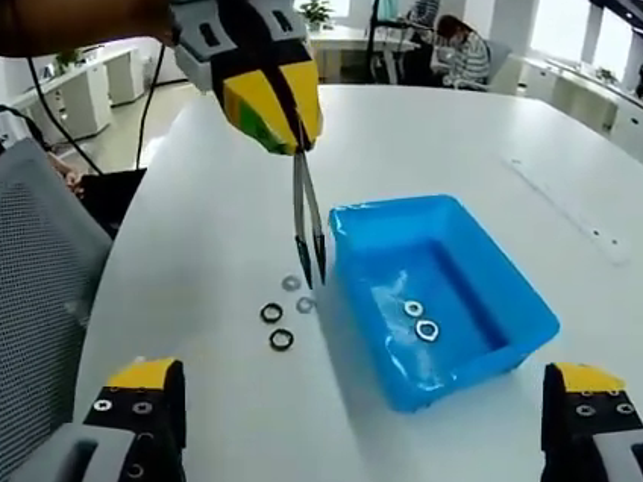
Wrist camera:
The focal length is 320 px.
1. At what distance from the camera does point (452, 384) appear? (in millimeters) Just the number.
149
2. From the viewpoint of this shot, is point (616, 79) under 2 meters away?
Nope.
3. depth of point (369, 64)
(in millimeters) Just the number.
1891
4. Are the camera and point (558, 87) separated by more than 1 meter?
Yep.
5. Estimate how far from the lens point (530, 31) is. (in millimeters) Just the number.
2959
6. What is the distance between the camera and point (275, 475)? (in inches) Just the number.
6.1
